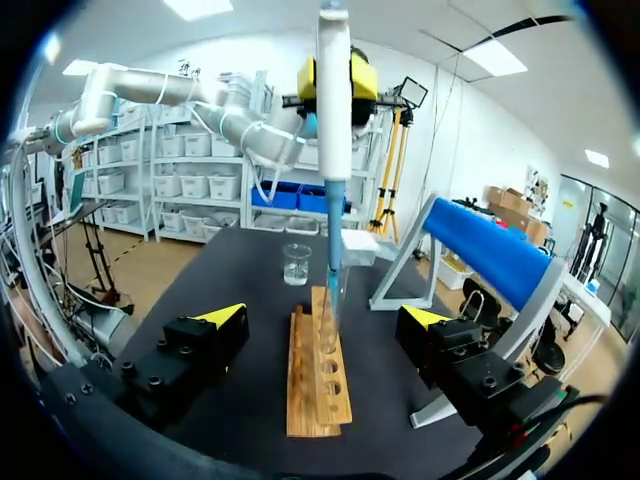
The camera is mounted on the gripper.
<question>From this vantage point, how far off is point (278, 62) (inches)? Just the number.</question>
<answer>70</answer>
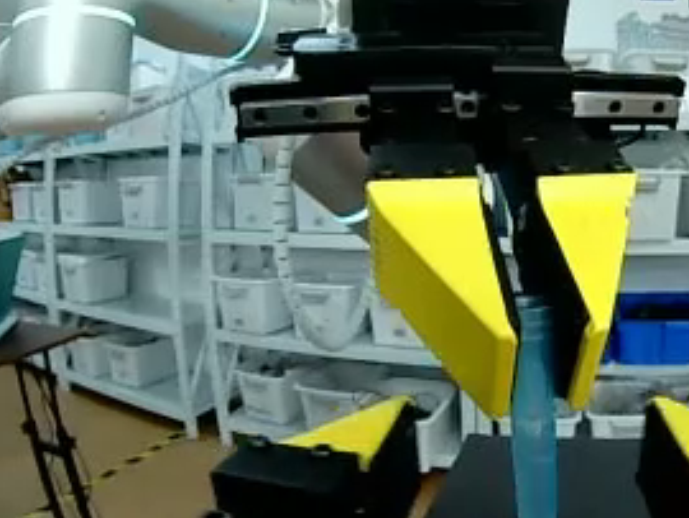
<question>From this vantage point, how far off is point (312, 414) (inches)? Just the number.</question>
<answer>85</answer>
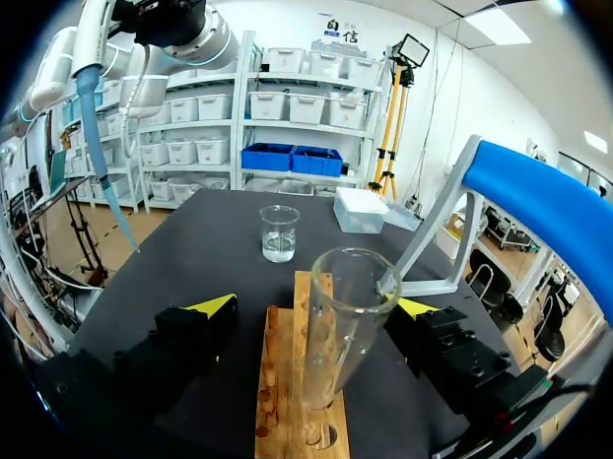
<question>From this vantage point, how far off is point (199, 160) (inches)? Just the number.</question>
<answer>66</answer>
